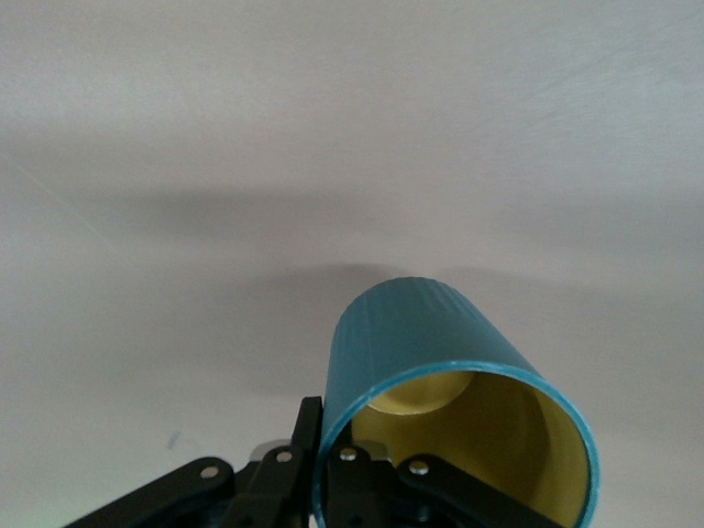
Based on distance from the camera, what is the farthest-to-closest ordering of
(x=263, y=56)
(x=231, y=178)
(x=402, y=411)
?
(x=231, y=178)
(x=263, y=56)
(x=402, y=411)

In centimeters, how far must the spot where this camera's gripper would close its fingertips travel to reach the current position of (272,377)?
14.7

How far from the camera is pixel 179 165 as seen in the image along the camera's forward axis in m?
0.269

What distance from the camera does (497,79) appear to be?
0.229 m

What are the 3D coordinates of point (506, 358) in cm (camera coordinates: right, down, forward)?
(4.3, 2.6, 12.2)

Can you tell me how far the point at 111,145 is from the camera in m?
0.272

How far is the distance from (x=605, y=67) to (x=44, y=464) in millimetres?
504

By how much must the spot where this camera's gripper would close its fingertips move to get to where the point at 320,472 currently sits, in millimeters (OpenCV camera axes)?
(1, 0, -41)

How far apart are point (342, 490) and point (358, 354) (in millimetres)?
48

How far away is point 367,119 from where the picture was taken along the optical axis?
0.800 ft

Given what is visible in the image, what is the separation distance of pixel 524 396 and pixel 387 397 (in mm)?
70

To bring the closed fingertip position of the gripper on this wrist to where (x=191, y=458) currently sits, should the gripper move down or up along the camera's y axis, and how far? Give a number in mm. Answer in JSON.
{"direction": "down", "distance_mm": 93}

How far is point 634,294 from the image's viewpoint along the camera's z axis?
24.9 centimetres

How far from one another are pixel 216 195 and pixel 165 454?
0.712 ft

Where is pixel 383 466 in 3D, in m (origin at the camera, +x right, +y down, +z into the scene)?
(0.008, 0.056, 0.118)

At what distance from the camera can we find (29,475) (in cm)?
36.9

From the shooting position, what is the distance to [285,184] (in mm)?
262

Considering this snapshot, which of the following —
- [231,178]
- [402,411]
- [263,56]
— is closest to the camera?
[402,411]

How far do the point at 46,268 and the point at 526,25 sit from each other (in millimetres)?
349

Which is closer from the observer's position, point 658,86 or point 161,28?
point 658,86

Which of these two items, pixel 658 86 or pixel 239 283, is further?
pixel 239 283

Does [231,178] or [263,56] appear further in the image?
[231,178]

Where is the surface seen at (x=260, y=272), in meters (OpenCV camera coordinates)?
(-0.062, 0.004, 0.280)

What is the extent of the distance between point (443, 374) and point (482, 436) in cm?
3.5

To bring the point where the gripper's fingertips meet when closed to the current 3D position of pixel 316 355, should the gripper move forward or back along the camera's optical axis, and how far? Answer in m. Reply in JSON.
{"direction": "forward", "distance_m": 0.127}

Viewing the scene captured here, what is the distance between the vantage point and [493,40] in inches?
8.81

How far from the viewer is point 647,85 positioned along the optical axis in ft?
0.720
